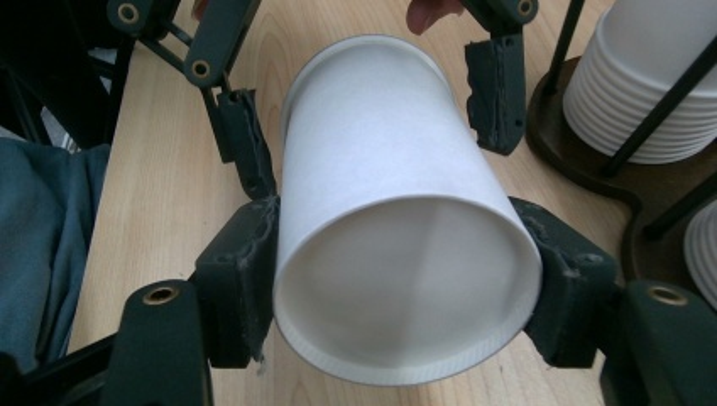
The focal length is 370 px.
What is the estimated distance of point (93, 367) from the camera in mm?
62

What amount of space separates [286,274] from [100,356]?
3.4 centimetres

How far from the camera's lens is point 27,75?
13.66 inches

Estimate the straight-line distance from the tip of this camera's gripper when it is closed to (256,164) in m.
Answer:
0.047

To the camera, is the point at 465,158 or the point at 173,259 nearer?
the point at 465,158

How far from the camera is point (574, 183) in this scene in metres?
0.208

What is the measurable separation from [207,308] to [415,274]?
0.040m

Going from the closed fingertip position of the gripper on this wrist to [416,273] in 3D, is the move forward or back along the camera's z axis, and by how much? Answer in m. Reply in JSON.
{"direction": "back", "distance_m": 0.040}

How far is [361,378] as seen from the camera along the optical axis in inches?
3.10

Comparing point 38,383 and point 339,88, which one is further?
point 339,88

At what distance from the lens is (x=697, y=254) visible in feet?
0.530

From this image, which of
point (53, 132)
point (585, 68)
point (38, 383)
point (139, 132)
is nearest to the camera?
point (38, 383)

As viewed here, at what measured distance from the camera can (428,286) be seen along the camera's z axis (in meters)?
0.074

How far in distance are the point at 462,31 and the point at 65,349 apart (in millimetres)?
333

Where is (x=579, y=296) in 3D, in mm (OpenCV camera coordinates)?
(40, 17, 67)

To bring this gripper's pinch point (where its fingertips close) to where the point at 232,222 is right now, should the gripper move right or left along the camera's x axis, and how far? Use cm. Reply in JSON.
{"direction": "left", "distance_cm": 3.7}

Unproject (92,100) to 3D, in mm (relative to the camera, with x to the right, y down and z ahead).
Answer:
(-279, -107, 382)

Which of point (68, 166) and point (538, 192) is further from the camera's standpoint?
point (68, 166)

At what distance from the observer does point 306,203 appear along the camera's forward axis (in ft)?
0.227

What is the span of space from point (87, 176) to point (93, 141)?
179 mm

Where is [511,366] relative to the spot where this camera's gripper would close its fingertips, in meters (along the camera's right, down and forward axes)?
(0.061, 0.068, 0.054)

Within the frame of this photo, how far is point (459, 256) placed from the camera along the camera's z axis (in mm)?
71

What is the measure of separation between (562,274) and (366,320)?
39 millimetres

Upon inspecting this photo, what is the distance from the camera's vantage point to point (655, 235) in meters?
0.173

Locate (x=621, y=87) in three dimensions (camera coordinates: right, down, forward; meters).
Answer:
(0.123, -0.054, 0.170)

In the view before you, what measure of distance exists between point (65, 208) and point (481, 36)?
0.325 meters

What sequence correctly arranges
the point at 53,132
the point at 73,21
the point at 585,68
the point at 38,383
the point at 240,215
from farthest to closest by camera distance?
the point at 53,132
the point at 73,21
the point at 585,68
the point at 240,215
the point at 38,383
